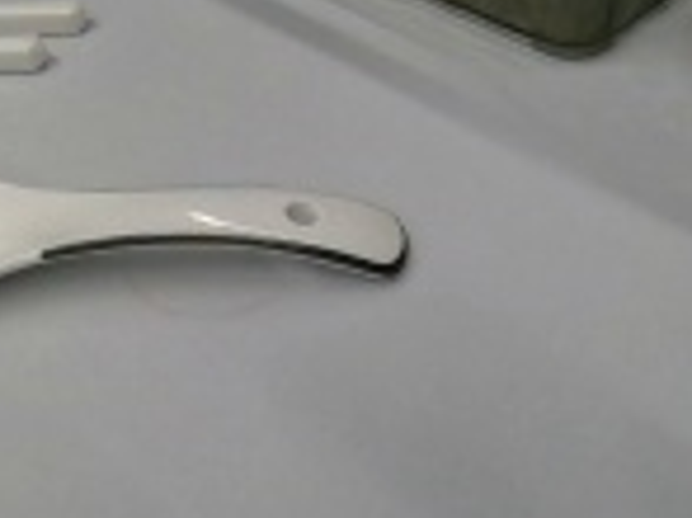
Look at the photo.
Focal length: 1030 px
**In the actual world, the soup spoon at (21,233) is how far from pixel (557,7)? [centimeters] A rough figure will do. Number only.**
13

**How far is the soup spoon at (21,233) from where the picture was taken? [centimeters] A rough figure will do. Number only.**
20

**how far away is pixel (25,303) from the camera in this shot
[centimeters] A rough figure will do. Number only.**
20

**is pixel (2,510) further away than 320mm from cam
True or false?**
false

